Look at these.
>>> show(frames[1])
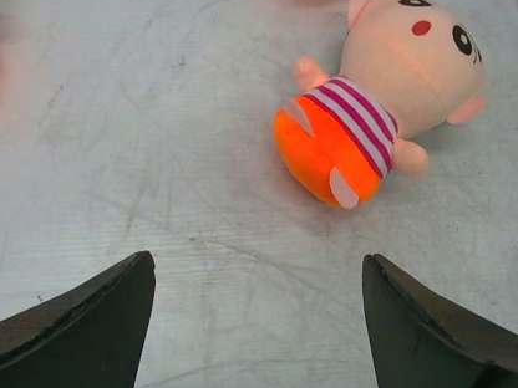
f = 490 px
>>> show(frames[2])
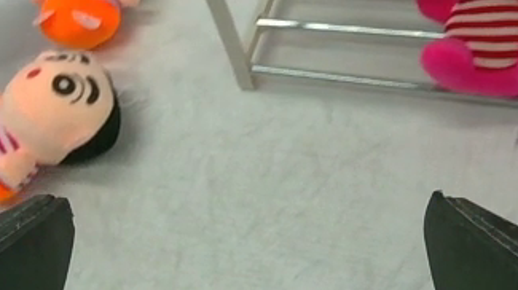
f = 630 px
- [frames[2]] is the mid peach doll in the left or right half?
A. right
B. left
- B
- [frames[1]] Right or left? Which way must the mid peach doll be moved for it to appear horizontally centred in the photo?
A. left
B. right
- A
